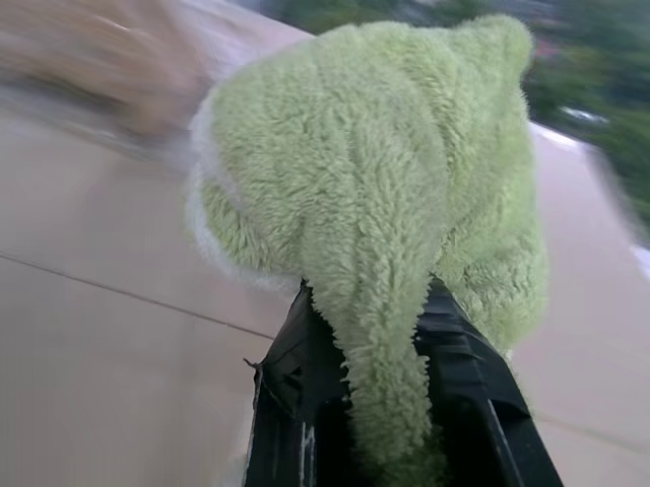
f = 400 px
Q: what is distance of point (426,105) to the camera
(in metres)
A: 0.072
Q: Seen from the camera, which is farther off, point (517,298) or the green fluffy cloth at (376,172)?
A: point (517,298)
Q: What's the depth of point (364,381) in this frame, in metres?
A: 0.055
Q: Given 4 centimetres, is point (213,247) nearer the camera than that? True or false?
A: False
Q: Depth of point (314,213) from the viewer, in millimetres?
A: 64
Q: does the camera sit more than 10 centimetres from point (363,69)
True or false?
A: False
